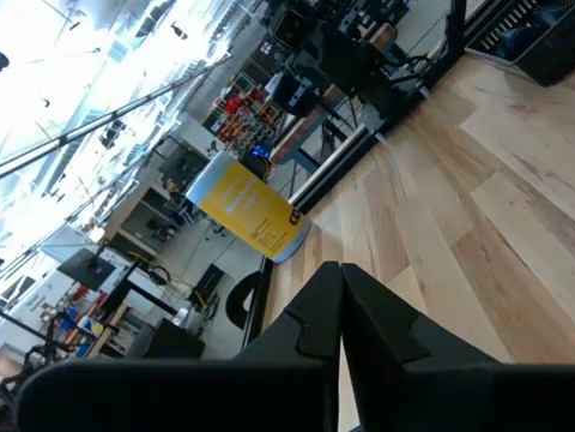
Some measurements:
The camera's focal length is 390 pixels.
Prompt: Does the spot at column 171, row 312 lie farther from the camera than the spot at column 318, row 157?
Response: yes

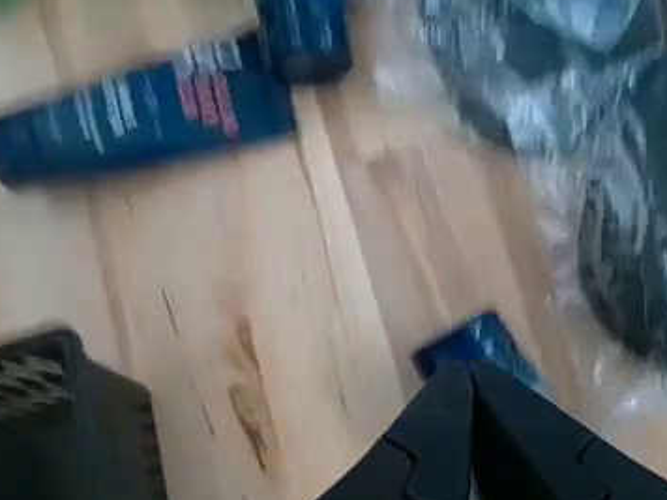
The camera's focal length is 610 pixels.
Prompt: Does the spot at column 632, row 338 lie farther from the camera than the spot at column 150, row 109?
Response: no

